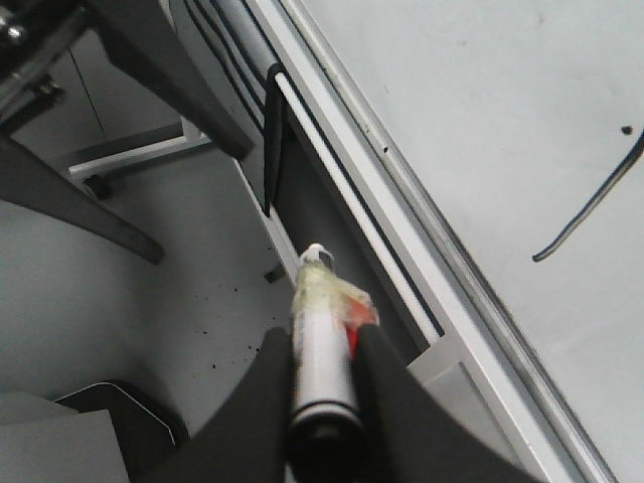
<question>Which is further off, the spot at (x=466, y=104) or the spot at (x=170, y=462)?</question>
<answer>The spot at (x=466, y=104)</answer>
<question>Let me know the depth of the spot at (x=135, y=180). No need to be exact. Say it as you would aloud.</question>
<answer>One hundred twenty-nine centimetres</answer>
<question>Guess how far the spot at (x=451, y=210) is from the lens. No need to be exact. Say it as you would aloud.</question>
<answer>Twenty-nine centimetres</answer>
<question>Give me the depth of the spot at (x=249, y=317). No need to be exact. Say it as you would aloud.</question>
<answer>One hundred sixteen centimetres</answer>
